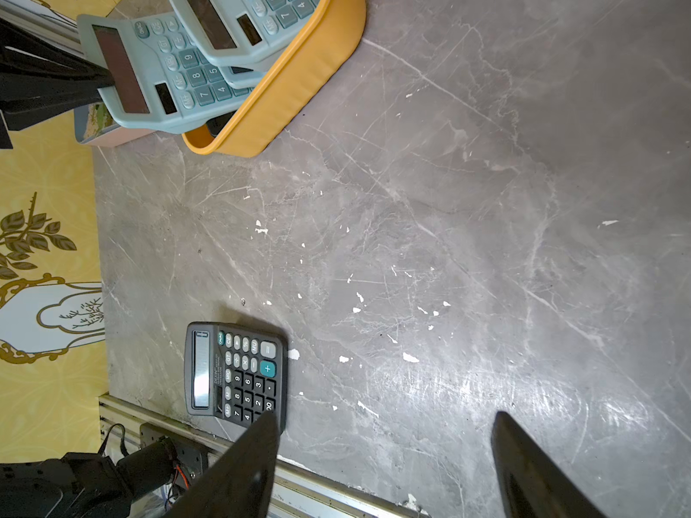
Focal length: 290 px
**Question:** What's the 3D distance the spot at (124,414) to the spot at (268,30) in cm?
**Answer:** About 70.3 cm.

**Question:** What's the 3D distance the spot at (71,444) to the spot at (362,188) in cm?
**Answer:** About 81.4 cm.

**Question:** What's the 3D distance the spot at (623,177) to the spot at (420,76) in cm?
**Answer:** About 17.9 cm.

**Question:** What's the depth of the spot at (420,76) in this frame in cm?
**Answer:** About 26.2 cm.

